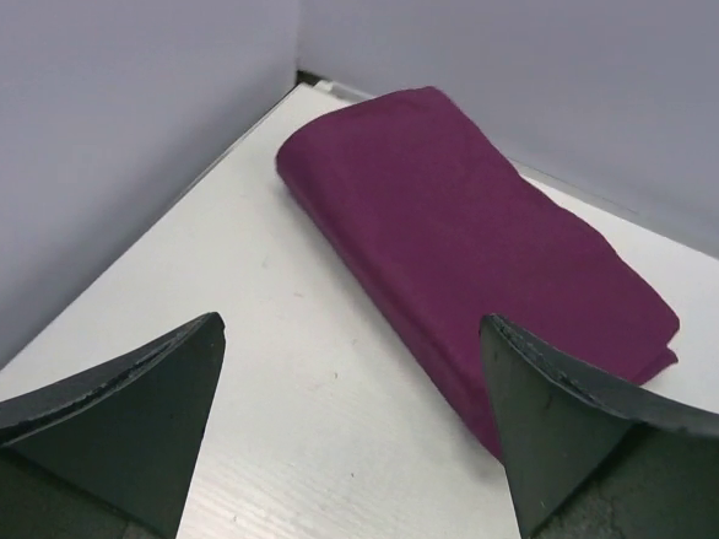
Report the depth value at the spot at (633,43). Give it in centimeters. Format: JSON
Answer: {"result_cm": 42.8}
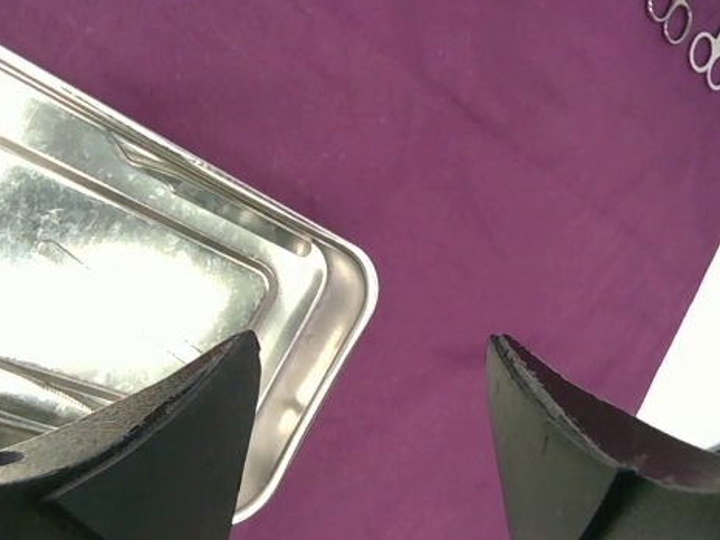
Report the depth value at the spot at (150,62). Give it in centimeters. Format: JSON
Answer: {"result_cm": 27.7}
